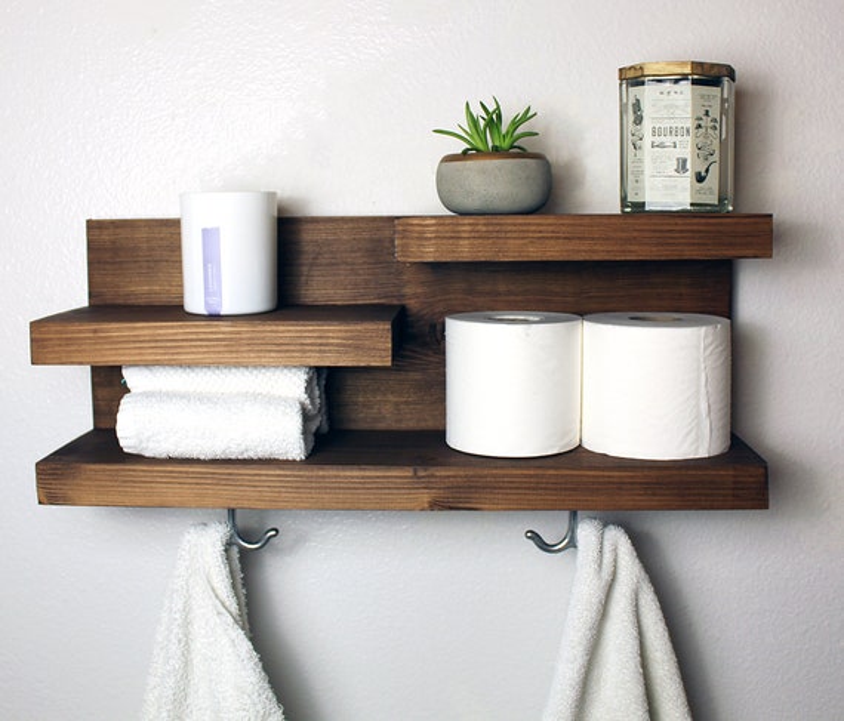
Input: How far do you reckon the concrete planter at pixel [493, 182] is from the gold lid at pixel [677, 70]?
A. 0.08 metres
B. 0.16 metres
C. 0.04 metres
D. 0.02 metres
Output: B.
Input: How far back from the lens is the glass jar with label?
A. 1.27 metres
B. 0.65 metres
Output: A.
Input: Camera distance of the white terry cloth towel at pixel [237, 382]?
A. 2.38 metres
B. 4.30 metres
C. 1.31 metres
Output: C.
Input: Along the viewing direction, how far away is the toilet paper roll at pixel [656, 385]?
A. 3.91 metres
B. 1.27 metres
C. 2.23 metres
Output: B.
Input: Kindly provide the distance between the toilet paper roll at pixel [656, 385] and the white terry cloth towel at pixel [237, 382].
A. 0.32 metres
B. 0.17 metres
Output: A.
Input: How far away does the concrete planter at pixel [493, 182] sit from the point where this was shot?
A. 1.29 metres
B. 0.70 metres
Output: A.
Input: For this image, determine the depth of the gold lid.
A. 1.27 metres
B. 2.53 metres
Output: A.
Input: So how far away from us is the surface at [236, 438] in this picture?
A. 1.29 metres
B. 2.58 metres
Output: A.
